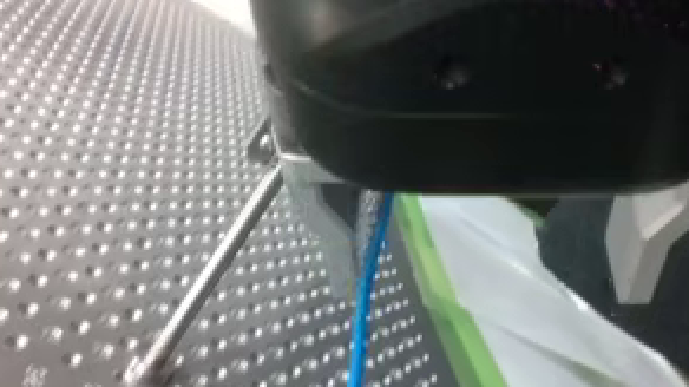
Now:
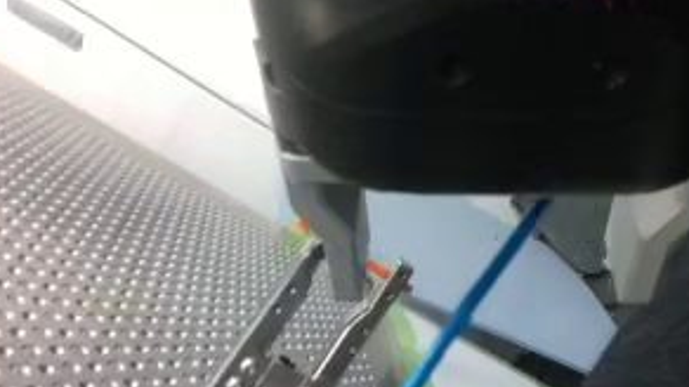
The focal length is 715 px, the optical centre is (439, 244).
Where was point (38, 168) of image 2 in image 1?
out of view
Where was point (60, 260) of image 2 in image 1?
[71, 68]
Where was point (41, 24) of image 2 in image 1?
out of view
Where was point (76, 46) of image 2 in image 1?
out of view
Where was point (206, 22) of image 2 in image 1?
out of view
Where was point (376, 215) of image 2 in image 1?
hidden
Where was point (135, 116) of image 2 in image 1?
out of view
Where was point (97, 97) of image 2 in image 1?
out of view
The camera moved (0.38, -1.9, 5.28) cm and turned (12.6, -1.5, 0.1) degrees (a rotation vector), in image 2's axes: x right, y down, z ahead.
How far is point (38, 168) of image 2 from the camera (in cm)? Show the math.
In image 1: out of view, so can't triangulate
Estimated depth ≈ 55.5 cm
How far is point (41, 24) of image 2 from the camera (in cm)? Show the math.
In image 1: out of view, so can't triangulate
Estimated depth ≈ 111.7 cm
